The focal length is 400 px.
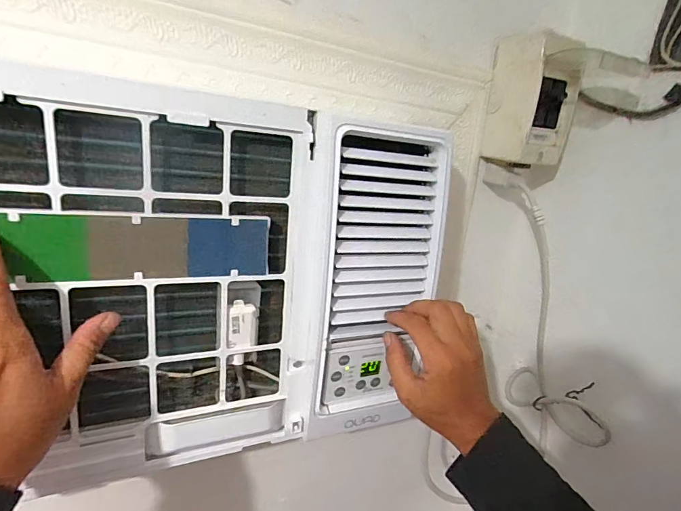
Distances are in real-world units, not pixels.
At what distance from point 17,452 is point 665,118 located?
2.219ft

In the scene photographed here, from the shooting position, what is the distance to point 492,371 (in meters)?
0.67

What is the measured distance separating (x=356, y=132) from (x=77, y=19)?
24.4cm

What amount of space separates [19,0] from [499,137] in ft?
1.60

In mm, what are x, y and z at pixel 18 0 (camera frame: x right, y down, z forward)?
(-246, -197, 332)

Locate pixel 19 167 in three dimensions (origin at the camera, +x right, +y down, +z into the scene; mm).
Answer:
(-236, -66, 320)

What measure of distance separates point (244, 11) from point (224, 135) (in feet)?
0.45

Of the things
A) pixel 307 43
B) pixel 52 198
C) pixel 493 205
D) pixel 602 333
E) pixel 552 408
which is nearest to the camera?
pixel 52 198

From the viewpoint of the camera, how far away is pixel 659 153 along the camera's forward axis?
463mm

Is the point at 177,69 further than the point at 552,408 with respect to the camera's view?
No

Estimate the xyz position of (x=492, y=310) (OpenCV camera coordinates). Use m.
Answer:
(0.261, 0.094, 0.662)

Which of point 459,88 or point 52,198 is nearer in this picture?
point 52,198

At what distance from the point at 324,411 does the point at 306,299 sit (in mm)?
126

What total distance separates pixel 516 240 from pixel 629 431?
295mm

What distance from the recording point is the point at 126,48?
0.36 meters

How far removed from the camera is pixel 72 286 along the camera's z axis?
337mm

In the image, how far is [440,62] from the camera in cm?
48.1

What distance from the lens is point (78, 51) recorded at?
0.35m

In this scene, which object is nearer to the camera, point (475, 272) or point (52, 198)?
point (52, 198)

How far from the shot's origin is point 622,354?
45.5 cm

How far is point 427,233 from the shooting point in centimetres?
42.9

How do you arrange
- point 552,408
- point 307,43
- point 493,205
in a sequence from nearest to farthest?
point 307,43 < point 552,408 < point 493,205

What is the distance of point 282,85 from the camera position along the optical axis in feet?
1.37
